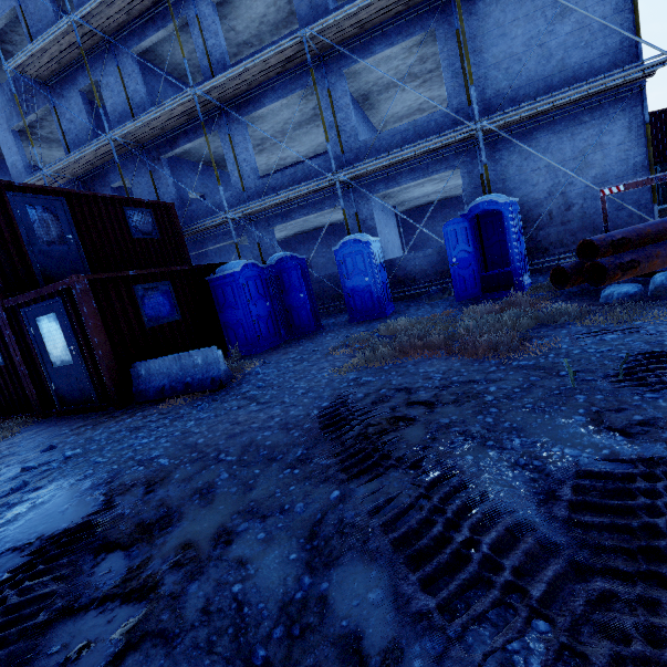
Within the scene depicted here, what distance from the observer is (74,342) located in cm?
674

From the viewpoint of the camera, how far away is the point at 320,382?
5.39m

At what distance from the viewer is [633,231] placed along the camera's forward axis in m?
6.68

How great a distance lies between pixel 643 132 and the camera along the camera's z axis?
9.49m

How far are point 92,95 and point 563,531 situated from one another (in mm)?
22711

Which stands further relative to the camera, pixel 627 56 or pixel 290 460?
pixel 627 56

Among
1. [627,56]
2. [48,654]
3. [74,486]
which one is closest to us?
[48,654]

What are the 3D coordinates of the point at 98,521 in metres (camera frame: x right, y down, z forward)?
(-2.02, 1.62, 3.03)

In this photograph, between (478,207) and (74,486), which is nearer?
(74,486)

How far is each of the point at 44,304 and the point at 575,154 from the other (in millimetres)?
13633

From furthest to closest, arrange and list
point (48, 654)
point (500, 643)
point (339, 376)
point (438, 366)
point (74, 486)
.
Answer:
point (339, 376), point (438, 366), point (74, 486), point (48, 654), point (500, 643)

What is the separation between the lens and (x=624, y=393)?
10.0 feet

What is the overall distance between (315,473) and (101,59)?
18933 mm

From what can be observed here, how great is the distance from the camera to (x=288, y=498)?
9.38ft

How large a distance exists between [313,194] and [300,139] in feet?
21.9

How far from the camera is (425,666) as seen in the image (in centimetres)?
149

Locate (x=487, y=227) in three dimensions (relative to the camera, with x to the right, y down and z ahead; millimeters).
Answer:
(4040, -2798, 9366)

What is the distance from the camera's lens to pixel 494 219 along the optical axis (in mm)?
9186

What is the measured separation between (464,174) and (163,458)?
11208 millimetres

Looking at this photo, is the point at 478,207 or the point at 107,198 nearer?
the point at 478,207

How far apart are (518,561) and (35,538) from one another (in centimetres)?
374

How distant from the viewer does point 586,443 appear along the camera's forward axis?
101 inches

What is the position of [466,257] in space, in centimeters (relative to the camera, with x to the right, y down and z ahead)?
(320, -184, 859)
